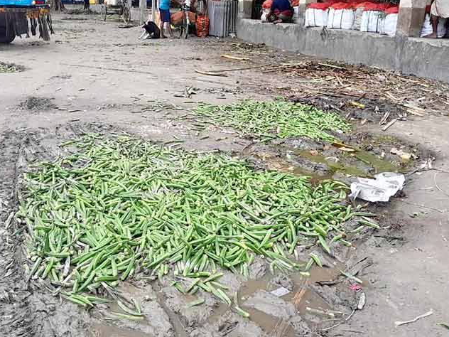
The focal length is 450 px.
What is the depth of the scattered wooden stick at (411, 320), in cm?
258.2
